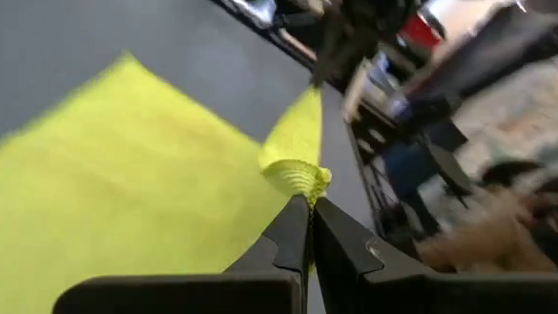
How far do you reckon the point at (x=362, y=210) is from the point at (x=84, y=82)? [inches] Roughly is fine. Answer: 15 inches
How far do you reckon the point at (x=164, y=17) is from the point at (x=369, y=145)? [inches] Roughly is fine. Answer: 24 inches
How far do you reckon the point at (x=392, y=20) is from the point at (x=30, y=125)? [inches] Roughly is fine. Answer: 13 inches
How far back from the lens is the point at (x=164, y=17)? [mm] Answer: 483 millimeters
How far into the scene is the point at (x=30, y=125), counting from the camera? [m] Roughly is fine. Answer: 0.23 meters
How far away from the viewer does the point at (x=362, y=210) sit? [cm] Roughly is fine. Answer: 46 centimeters
